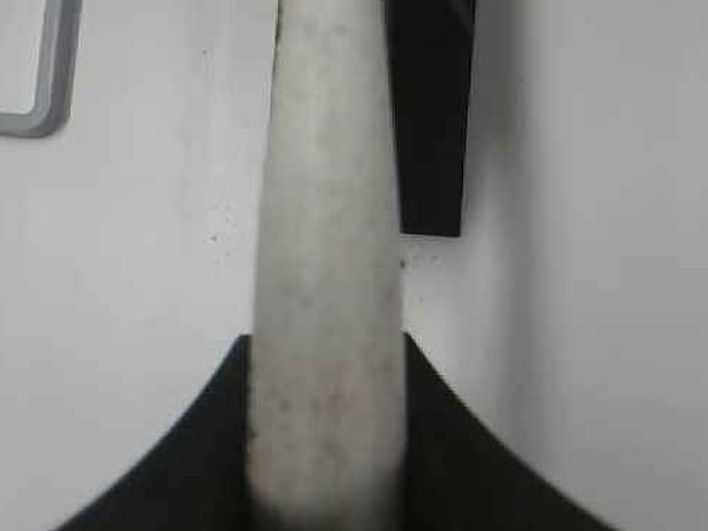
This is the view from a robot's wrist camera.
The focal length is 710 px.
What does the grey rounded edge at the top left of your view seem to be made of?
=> It looks like smooth plastic or painted metal.
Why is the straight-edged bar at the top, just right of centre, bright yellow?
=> It isn't yellow; it's black.
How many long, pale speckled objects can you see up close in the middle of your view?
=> Just one
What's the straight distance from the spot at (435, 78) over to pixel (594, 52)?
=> I get 6.2 centimetres.
